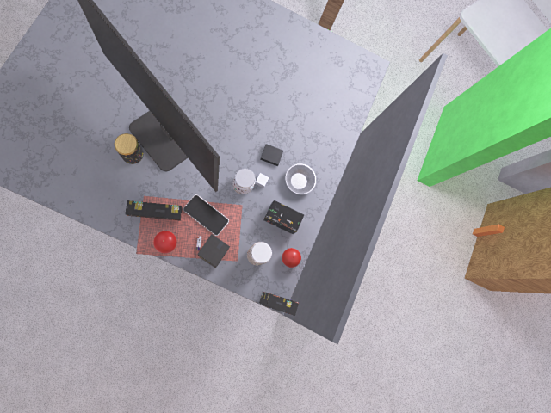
the monitor @ [157, 104] camera distance	3.4 ft
depth of the bowl @ [300, 179]	4.7 ft
lens-to-jar @ [244, 181] distance	4.2 ft
